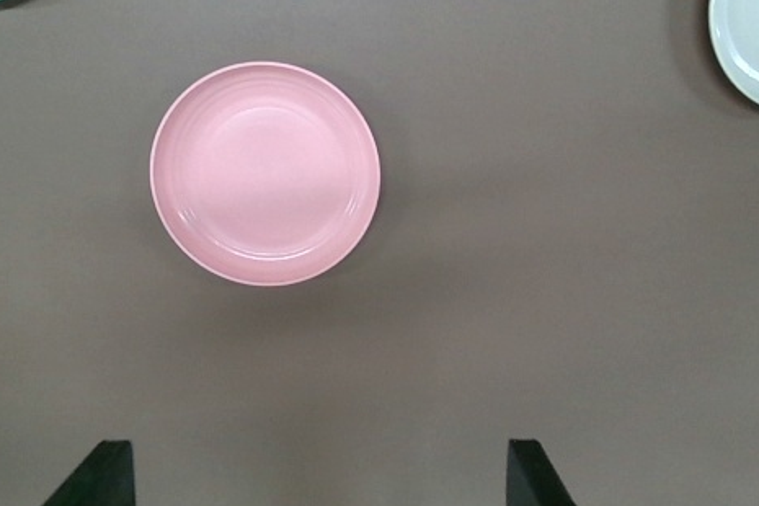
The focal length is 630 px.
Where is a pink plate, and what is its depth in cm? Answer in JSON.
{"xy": [265, 159], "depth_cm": 56.5}
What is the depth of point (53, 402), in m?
0.615
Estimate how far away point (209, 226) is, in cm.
57.5
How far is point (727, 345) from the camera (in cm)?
64.0
